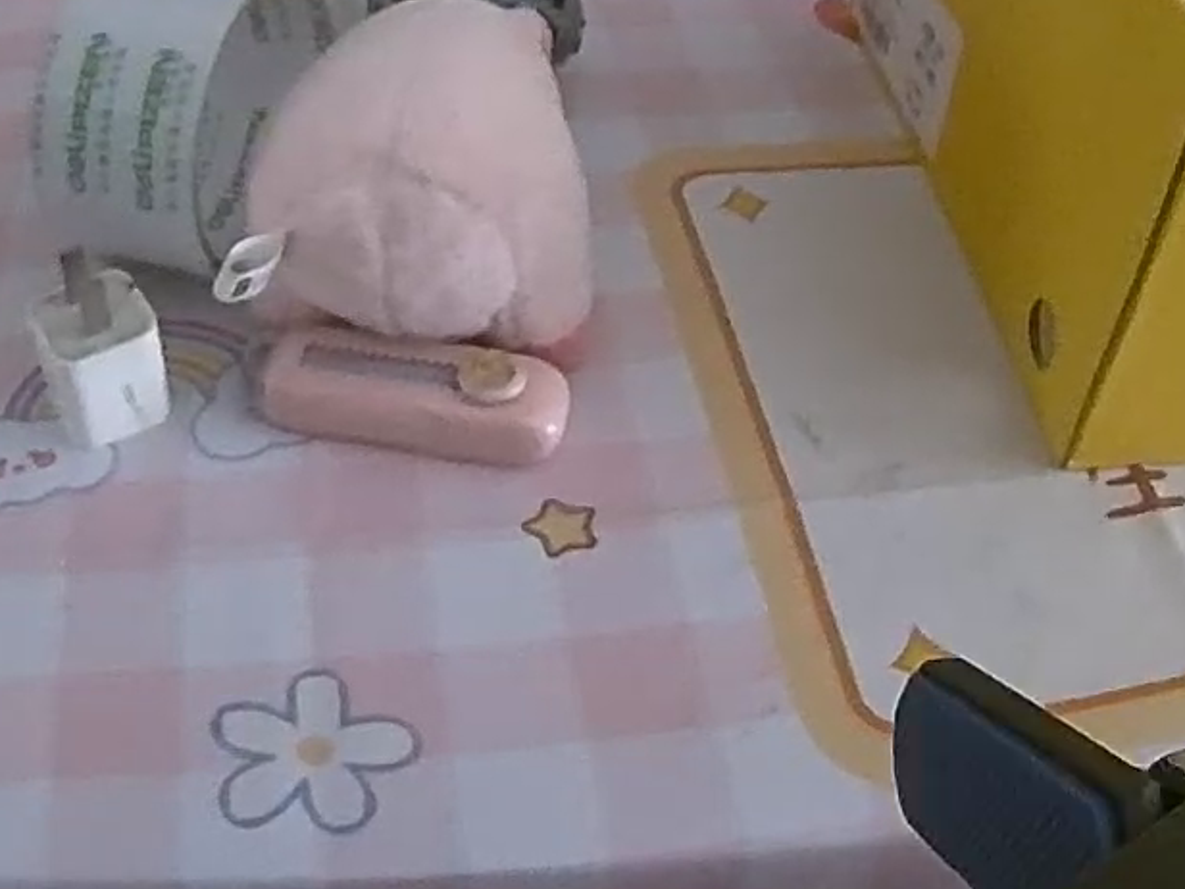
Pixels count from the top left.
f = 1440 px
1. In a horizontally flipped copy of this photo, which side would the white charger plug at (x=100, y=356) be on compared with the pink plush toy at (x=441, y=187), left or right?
right
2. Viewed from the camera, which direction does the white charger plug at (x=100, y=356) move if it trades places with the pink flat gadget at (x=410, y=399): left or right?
right
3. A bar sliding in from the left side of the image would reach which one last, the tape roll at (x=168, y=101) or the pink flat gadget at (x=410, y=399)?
the pink flat gadget
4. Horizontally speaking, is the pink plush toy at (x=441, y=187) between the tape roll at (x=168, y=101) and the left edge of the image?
no
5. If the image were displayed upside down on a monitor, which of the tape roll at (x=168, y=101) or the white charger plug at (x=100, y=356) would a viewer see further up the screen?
the white charger plug
